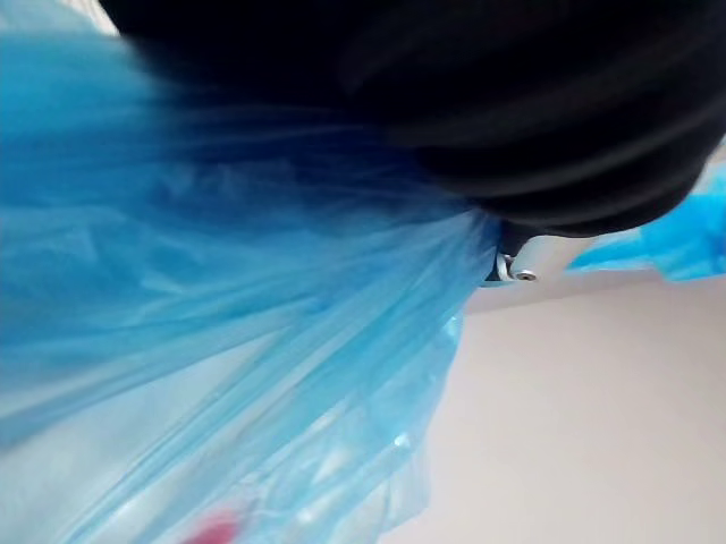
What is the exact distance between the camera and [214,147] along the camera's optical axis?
0.15m

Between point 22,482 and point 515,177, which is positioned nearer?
point 515,177

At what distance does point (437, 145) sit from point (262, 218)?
108mm

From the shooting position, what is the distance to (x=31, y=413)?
155mm

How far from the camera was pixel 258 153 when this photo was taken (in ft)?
0.48

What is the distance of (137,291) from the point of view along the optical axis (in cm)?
16.8

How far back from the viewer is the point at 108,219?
158 mm

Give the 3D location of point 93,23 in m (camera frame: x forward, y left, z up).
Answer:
(0.146, 0.120, 0.114)

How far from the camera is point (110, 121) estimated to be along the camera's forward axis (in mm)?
150

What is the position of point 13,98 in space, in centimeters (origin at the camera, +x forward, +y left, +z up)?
(13.5, 14.4, 7.5)

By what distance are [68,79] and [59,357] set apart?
12.3 centimetres

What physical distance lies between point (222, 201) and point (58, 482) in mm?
162

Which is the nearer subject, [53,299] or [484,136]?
[484,136]

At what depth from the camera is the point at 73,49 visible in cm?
14.5

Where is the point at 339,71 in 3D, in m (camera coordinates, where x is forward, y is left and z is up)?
(0.064, 0.006, 0.040)

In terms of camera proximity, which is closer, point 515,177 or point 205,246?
point 515,177

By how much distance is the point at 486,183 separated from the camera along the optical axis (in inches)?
2.96

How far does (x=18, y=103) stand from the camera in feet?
0.45

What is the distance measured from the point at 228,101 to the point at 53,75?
0.08 m

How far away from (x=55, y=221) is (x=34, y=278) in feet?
0.08

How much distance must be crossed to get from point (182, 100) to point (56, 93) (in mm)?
52
